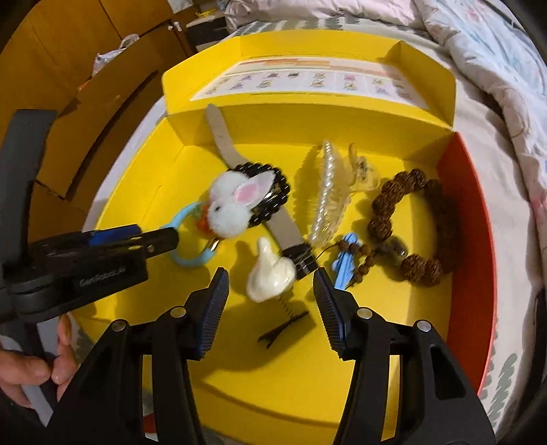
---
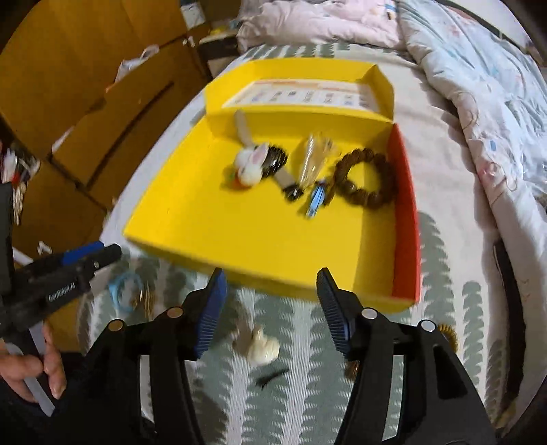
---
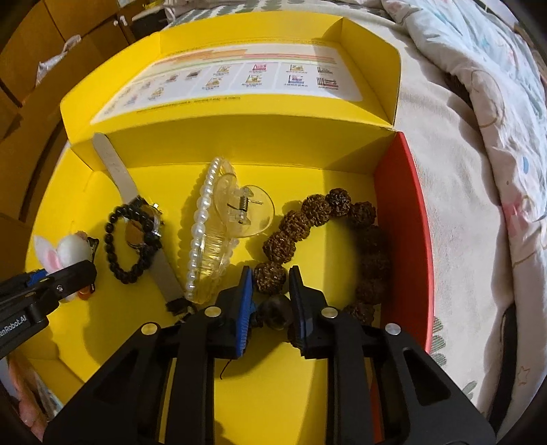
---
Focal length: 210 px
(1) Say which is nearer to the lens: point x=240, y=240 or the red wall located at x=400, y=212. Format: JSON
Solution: {"estimate": "red wall located at x=400, y=212"}
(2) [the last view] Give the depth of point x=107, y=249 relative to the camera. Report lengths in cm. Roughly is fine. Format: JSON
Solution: {"estimate_cm": 14}
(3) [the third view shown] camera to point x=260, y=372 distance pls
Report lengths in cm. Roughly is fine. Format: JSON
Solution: {"estimate_cm": 11}
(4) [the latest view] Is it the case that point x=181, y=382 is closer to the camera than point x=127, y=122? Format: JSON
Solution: {"estimate": true}
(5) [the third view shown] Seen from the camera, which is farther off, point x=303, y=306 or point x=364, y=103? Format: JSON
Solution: {"estimate": "point x=364, y=103"}
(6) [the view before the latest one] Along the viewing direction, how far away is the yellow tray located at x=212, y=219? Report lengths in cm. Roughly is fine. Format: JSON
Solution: {"estimate_cm": 27}
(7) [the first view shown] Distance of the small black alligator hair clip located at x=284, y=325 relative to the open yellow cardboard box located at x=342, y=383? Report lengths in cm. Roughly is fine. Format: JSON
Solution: {"estimate_cm": 6}
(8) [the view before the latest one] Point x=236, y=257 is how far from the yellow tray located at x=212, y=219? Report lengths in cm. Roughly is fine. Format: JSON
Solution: {"estimate_cm": 7}
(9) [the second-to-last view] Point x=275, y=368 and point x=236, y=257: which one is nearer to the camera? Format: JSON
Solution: {"estimate": "point x=275, y=368"}
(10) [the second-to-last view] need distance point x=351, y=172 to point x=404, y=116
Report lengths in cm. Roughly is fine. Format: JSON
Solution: {"estimate_cm": 21}
